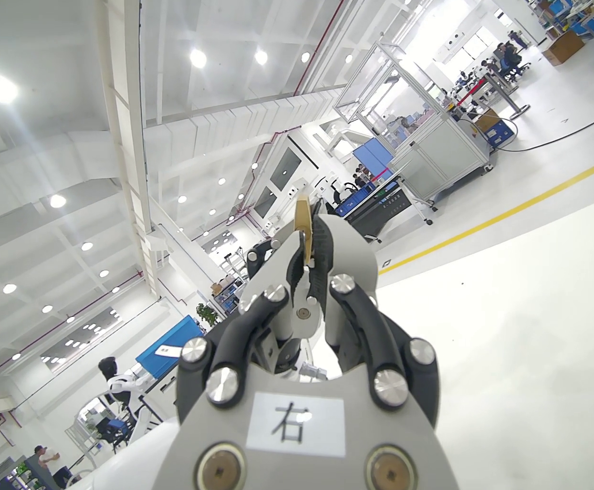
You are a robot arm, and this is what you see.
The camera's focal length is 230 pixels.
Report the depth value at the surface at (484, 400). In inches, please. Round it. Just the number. 10
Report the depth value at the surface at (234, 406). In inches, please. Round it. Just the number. 3
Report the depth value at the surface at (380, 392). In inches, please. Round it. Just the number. 3
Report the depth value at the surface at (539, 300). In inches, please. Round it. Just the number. 11
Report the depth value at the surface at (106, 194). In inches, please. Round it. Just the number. 159
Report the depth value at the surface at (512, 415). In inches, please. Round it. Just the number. 9
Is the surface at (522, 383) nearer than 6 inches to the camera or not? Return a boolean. False
